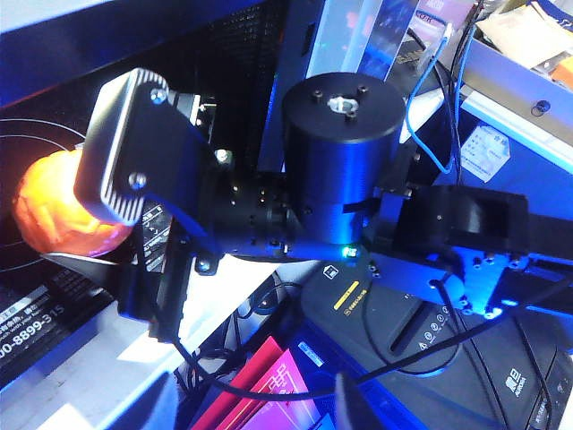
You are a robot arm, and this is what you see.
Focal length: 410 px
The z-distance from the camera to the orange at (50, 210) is 257mm.
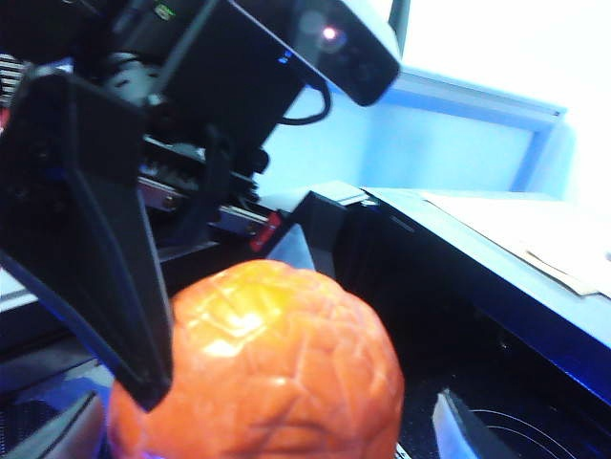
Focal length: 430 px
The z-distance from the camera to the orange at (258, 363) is 90mm.
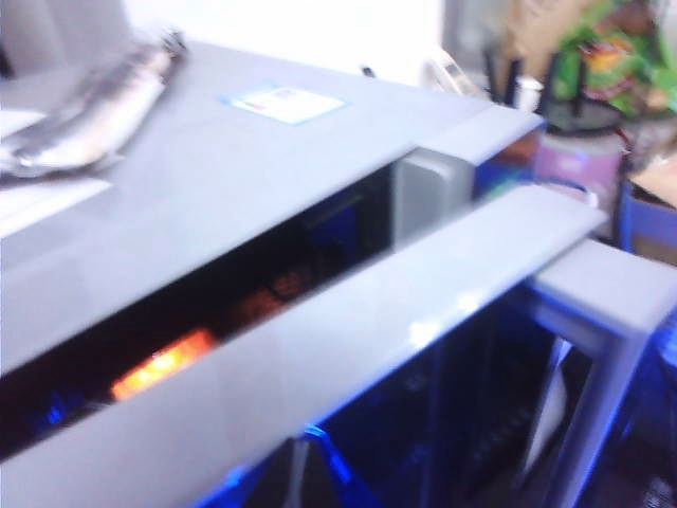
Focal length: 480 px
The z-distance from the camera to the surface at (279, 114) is 256mm.
